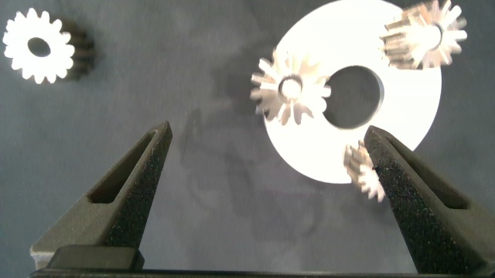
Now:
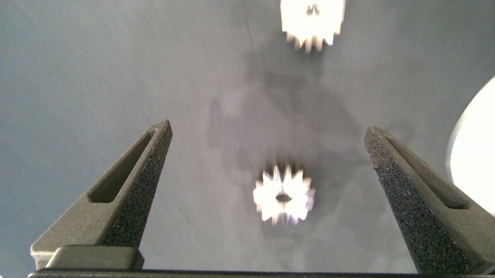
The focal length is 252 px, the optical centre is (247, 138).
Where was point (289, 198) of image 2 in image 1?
hidden
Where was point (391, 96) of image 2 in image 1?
[185, 102]
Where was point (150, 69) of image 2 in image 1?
out of view
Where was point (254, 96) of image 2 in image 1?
[54, 145]
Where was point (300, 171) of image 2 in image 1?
hidden
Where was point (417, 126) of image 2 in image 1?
[226, 122]
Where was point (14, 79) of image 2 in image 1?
out of view
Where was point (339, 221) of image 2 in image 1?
[204, 239]
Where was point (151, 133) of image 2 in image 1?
on the gripper
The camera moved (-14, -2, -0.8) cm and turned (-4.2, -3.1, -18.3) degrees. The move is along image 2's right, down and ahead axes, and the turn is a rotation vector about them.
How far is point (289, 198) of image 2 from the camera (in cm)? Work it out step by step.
Same point in image 1: hidden, so can't triangulate
Depth by eye ≈ 20.8 cm
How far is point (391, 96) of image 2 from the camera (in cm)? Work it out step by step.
Same point in image 1: (185, 102)
Lens distortion: small
With the camera's turn undone = (185, 102) rotated by (4.2, 3.1, 18.3) degrees = (216, 68)
Parallax in x = 216 − 391 = -175 px
Pixels from centre = 216 − 247 = -31 px
Depth = (focal length × move right − pixels from centre × move ahead) ÷ parallax = (252 × (-14) − (-31) × (-0.8)) ÷ (-175) = (-3528 − 24.8) ÷ (-175) = -3552.8 ÷ (-175) = 20.3 cm
